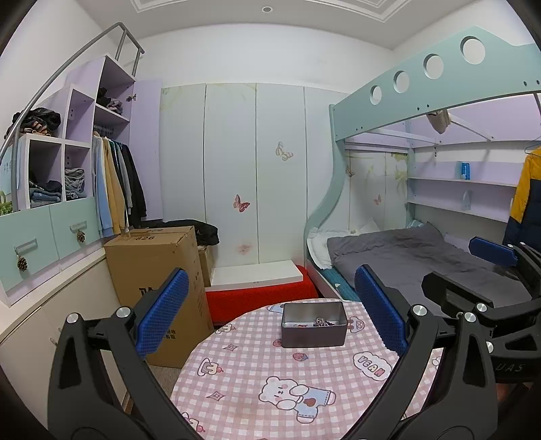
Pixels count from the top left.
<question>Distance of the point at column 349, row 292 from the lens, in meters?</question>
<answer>1.04 m</answer>
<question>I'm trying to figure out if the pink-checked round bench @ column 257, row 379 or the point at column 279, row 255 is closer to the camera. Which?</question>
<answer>The pink-checked round bench @ column 257, row 379</answer>
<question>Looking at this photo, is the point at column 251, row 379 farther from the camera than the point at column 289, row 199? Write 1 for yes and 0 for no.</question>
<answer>0</answer>
